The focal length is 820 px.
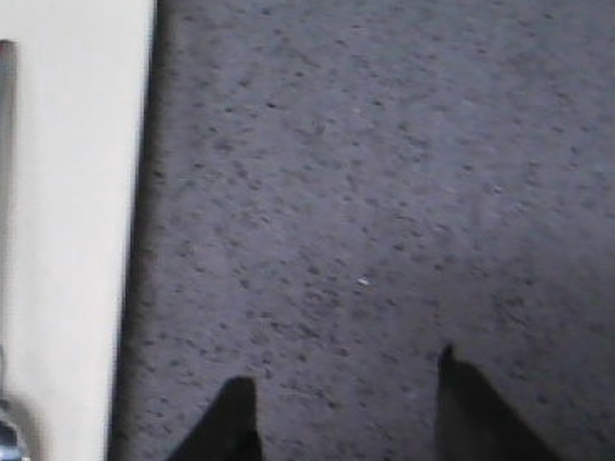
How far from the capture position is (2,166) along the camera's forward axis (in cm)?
30.9

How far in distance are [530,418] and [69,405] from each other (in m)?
0.15

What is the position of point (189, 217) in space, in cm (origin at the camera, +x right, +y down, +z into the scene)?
(-4.3, -0.5, 30.2)

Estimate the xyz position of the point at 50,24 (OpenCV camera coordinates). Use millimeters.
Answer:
(-101, -82, 328)

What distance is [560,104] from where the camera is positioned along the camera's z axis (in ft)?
1.03

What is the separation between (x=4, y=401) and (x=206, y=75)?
0.14 m

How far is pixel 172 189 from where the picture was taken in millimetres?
306

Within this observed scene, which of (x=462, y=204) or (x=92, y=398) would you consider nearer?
(x=92, y=398)

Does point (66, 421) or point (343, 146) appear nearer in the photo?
point (66, 421)

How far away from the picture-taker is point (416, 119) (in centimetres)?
31.4

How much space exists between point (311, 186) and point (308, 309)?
47 millimetres

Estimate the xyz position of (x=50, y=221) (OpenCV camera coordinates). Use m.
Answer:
(-0.093, -0.003, 0.302)

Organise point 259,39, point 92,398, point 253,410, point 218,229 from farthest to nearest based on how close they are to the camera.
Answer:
point 259,39
point 218,229
point 92,398
point 253,410

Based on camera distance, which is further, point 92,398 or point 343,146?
point 343,146

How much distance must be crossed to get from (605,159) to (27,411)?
22.4 cm

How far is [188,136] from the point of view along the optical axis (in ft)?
1.03

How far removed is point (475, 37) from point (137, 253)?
6.14 inches

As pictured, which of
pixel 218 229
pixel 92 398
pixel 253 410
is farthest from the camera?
pixel 218 229

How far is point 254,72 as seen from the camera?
0.32 metres

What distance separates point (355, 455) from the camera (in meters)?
0.27

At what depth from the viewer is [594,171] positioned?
12.00 inches

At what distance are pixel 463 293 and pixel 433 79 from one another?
0.09m

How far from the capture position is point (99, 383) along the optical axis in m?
0.28
